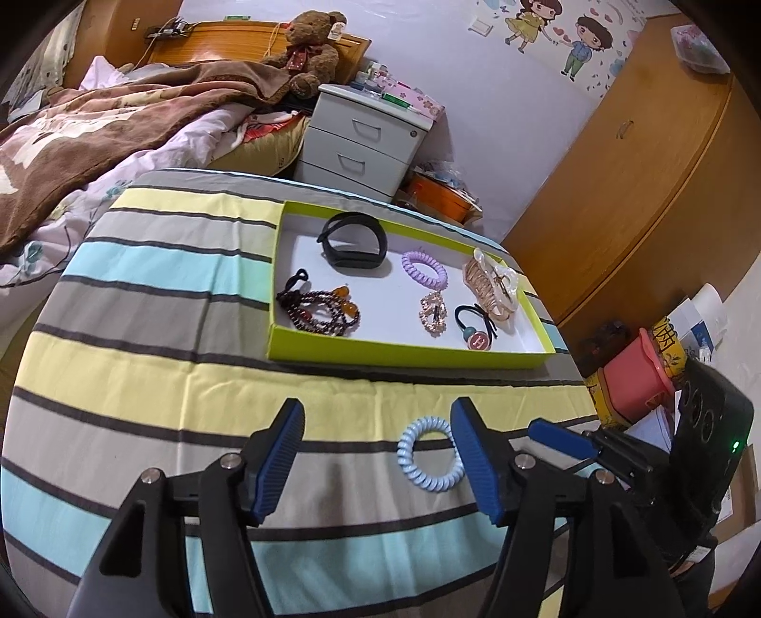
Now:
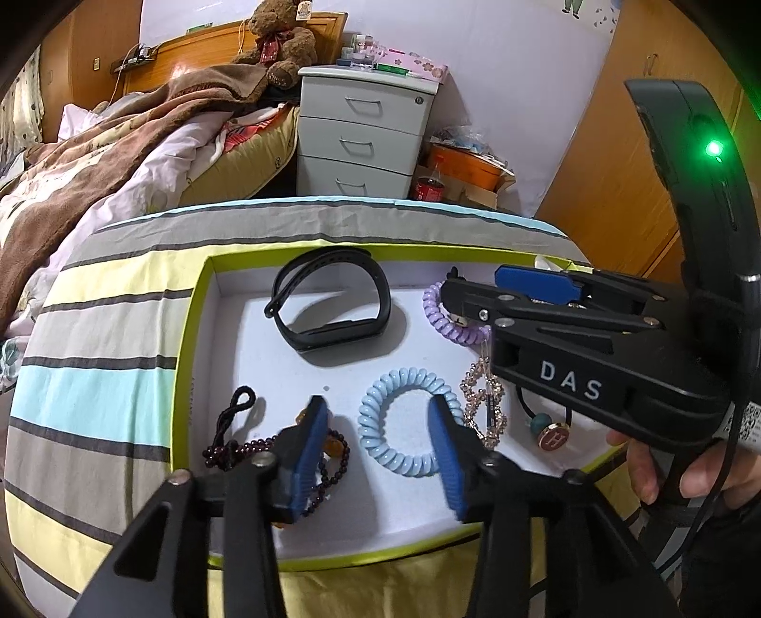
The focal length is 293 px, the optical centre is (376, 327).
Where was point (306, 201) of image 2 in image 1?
[330, 191]
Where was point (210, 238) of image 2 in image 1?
[268, 197]
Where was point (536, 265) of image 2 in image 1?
[474, 253]
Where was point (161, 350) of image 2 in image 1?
[239, 247]
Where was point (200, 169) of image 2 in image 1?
[221, 152]
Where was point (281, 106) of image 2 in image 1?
[294, 113]
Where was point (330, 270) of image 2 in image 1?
[352, 228]
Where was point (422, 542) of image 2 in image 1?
[404, 344]
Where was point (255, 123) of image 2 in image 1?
[271, 123]
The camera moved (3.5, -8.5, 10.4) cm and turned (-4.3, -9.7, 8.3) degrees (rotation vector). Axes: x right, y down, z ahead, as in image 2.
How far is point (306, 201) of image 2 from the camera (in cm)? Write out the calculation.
In image 1: (330, 191)
Lens distortion: too large to triangulate
Estimated depth ~ 23.9 cm
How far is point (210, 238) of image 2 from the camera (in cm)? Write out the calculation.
In image 1: (268, 197)
Lens distortion: too large to triangulate
Estimated depth ~ 19.4 cm
